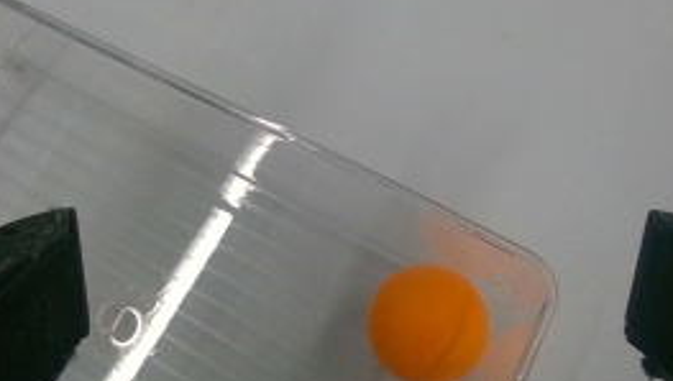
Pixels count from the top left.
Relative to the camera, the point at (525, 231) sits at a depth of 226 mm.
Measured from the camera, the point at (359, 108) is 247 mm away.
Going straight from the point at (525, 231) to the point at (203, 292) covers 133 mm.
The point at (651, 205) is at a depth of 226 mm.
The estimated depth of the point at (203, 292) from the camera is 228 mm.
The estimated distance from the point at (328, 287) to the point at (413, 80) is 99 mm.
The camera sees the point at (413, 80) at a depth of 249 mm.
